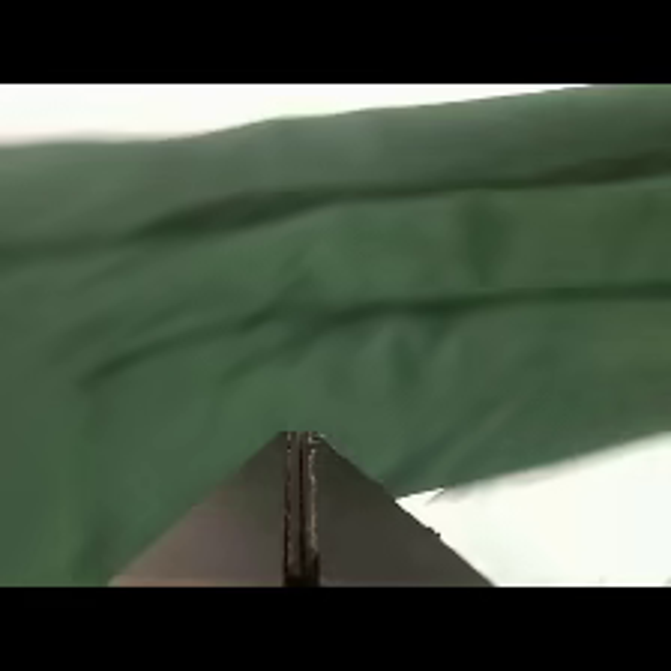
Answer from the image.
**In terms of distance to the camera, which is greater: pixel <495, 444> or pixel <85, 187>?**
pixel <495, 444>

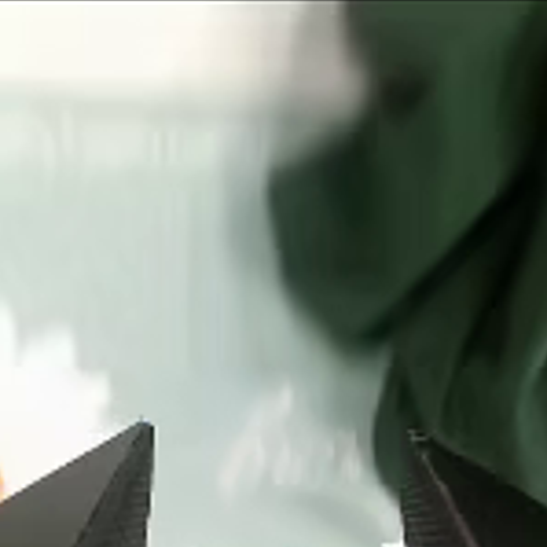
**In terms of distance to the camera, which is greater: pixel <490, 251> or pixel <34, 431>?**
pixel <490, 251>

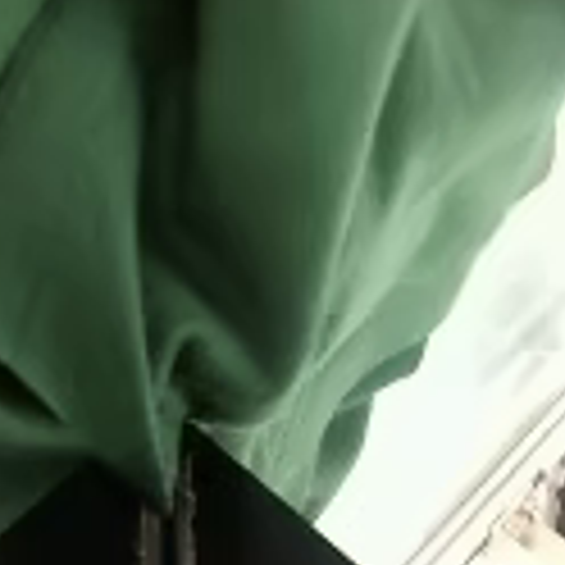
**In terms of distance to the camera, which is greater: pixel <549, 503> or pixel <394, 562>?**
pixel <549, 503>

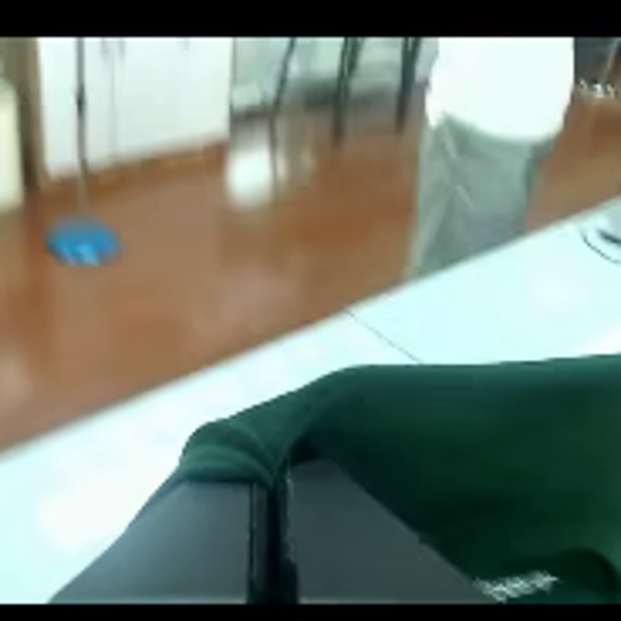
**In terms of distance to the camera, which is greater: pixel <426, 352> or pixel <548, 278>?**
pixel <548, 278>

